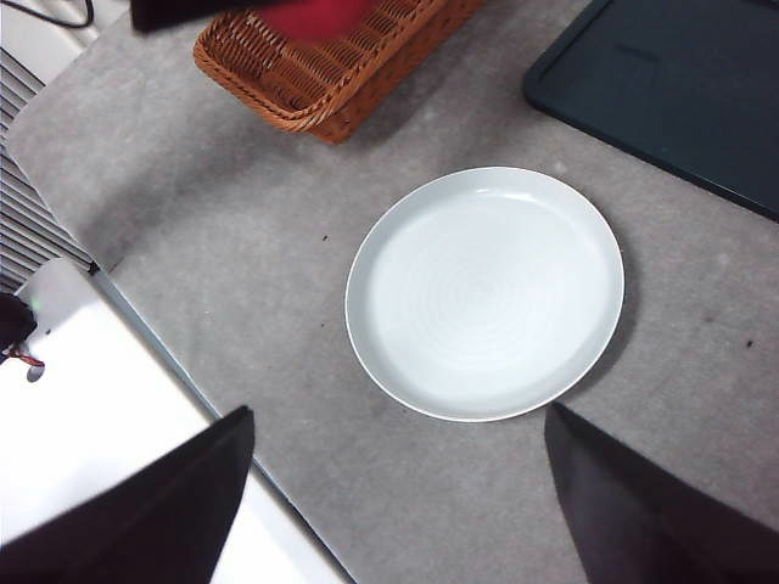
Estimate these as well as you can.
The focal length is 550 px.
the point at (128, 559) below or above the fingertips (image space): below
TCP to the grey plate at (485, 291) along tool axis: 247 mm
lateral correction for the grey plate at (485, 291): right
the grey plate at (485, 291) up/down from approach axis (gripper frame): down: 65 mm
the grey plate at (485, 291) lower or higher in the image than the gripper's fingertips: higher
